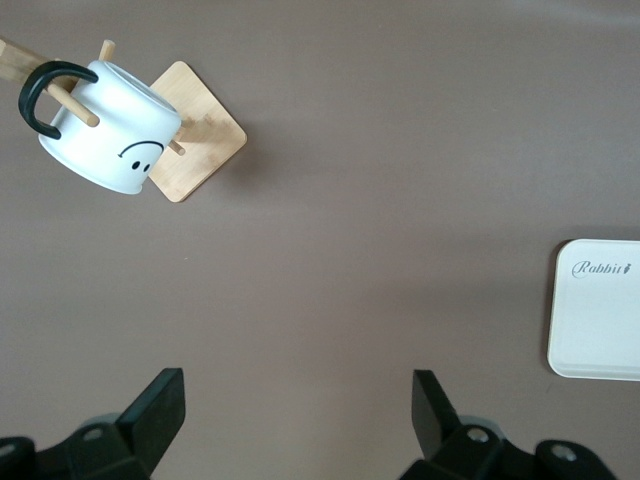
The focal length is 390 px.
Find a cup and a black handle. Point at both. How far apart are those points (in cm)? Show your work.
Cup: pixel (114, 154), depth ≈ 33.1 cm
Black handle: pixel (50, 70), depth ≈ 29.5 cm
Offset in the image plane ≈ 6.4 cm
Depth offset = 33.1 - 29.5 = 3.6 cm
Distance = √(offset in the image plane² + depth offset²) = √(6.4² + 3.6²) = 7.3 cm
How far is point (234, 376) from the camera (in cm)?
64.7
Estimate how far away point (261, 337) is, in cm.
63.8
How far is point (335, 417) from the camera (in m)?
0.645
